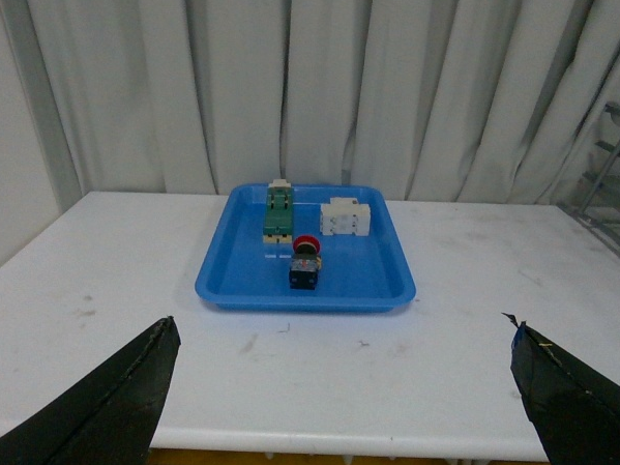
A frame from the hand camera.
Determine whether the spot at <276, 342> is located at a distance greater than 18 cm from the camera.
yes
How far from the camera would you say the button located at <304, 263> is?
It's 52.2 cm away.
What depth does the camera see the spot at <208, 256> at?
Approximately 53.5 cm.
How much is the distance from the button located at <304, 263> to the spot at <276, 342>?
11.2 cm
